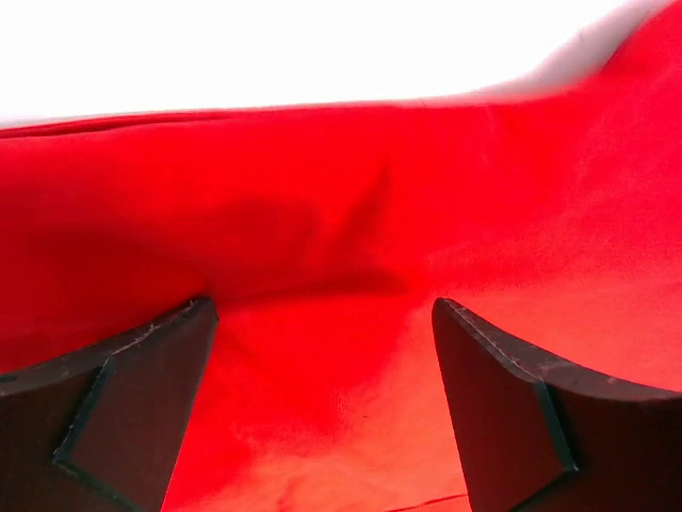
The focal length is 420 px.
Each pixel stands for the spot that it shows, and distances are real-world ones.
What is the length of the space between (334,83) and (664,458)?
0.383 feet

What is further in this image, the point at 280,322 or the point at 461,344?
the point at 280,322

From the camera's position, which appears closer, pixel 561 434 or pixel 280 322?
pixel 561 434

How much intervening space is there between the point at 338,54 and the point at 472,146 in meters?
0.06

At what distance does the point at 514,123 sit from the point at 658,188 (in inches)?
2.94

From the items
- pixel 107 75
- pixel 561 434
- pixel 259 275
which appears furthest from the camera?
pixel 259 275

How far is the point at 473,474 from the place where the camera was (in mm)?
107

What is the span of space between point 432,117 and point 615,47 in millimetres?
76

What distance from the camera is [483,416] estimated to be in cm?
9.9

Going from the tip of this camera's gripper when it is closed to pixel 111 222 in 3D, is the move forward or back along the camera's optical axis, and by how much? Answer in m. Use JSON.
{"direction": "back", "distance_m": 0.026}

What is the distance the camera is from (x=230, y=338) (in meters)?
0.15

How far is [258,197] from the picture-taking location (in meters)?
0.13

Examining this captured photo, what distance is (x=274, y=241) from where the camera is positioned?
5.45 inches

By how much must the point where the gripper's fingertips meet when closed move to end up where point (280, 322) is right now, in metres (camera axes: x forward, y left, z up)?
(0.006, 0.014, -0.006)

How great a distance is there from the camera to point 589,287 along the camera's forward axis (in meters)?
0.18

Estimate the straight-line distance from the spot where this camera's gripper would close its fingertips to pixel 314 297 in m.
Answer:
0.006

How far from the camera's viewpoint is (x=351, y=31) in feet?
0.40

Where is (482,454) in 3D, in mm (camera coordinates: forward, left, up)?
(100, -36, -47)

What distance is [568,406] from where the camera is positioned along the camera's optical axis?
2.48 inches

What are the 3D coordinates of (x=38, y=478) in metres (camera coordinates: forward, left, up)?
(0.069, 0.049, -0.036)

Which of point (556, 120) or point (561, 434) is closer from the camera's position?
point (561, 434)

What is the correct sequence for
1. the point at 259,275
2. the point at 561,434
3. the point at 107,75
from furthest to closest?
the point at 259,275 → the point at 107,75 → the point at 561,434

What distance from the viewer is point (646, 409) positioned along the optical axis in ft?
0.16

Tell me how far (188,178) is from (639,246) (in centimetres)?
18.5

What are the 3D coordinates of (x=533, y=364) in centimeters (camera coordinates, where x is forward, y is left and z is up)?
(8.5, -4.1, -2.1)

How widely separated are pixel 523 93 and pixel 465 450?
0.395 ft

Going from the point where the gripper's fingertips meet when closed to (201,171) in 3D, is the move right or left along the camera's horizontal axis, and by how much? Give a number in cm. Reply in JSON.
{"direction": "left", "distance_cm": 3.4}
